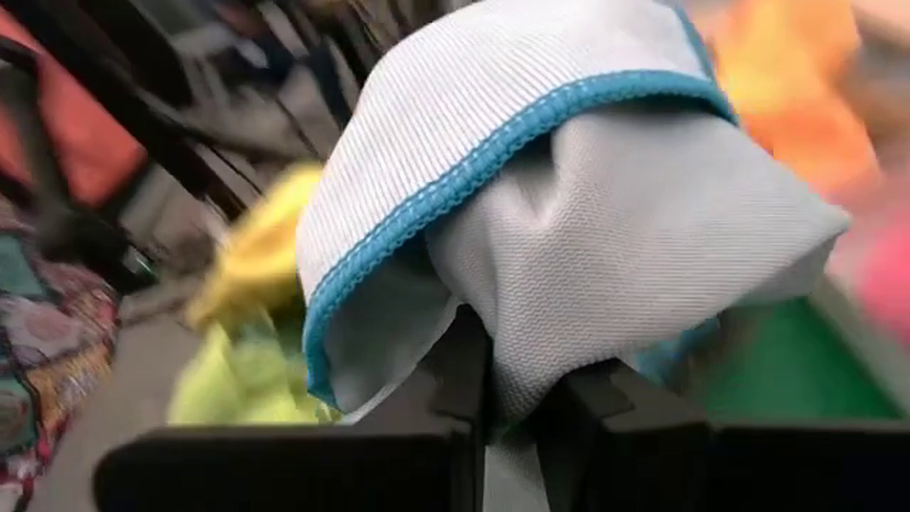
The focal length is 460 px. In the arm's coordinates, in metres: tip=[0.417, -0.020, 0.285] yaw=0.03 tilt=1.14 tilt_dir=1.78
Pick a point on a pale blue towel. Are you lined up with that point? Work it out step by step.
Pale blue towel: at (533, 334)
Where the gripper would land if lowered straight down: (496, 332)
Offset right in the image ≈ 0.012 m
Offset up in the image ≈ -0.017 m
Image right, in the arm's axes = (cos(yaw), sin(yaw)) = (cos(0.03), sin(0.03)) = (1.000, 0.030)
Image up, in the arm's axes = (-sin(yaw), cos(yaw)) = (-0.030, 1.000)
Move = offset right · image right + offset up · image up = 0.012 · (1.000, 0.030) + (-0.017) · (-0.030, 1.000) = (0.013, -0.017) m
New position = tip + move = (0.417, -0.020) + (0.013, -0.017) = (0.430, -0.037) m
Length of the move = √(0.013² + (-0.017)²) = 0.021 m
Lined up (within 0.02 m)? 0.021 ≥ 0.02, so no
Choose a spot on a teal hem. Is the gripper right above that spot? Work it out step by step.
Teal hem: at (572, 98)
Where the gripper would land if lowered straight down: (496, 332)
Offset right in the image ≈ 0.028 m
Offset up in the image ≈ 0.014 m
Image right, in the arm's axes = (cos(yaw), sin(yaw)) = (cos(0.03), sin(0.03)) = (1.000, 0.030)
Image up, in the arm's axes = (-sin(yaw), cos(yaw)) = (-0.030, 1.000)
Move = offset right · image right + offset up · image up = 0.028 · (1.000, 0.030) + 0.014 · (-0.030, 1.000) = (0.028, 0.015) m
New position = tip + move = (0.417, -0.020) + (0.028, 0.015) = (0.445, -0.005) m
Length of the move = √(0.028² + 0.015²) = 0.032 m
Lined up (within 0.02 m)? 0.032 ≥ 0.02, so no
